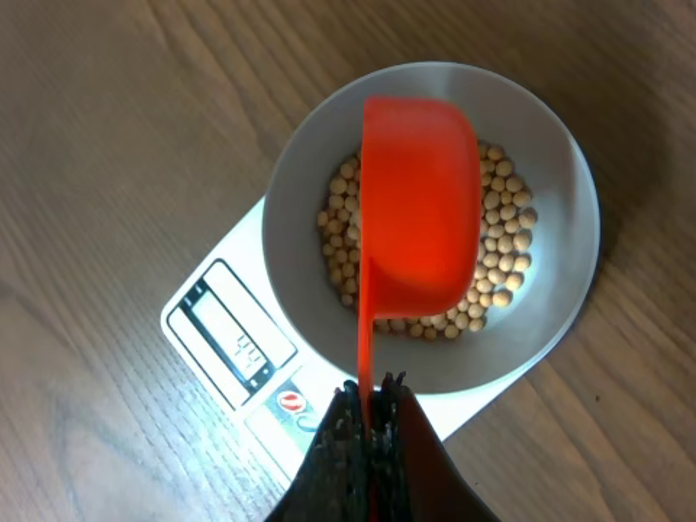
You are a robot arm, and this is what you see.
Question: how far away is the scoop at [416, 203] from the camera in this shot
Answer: 103mm

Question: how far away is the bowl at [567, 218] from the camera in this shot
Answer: 168mm

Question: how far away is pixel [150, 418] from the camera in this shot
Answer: 293mm

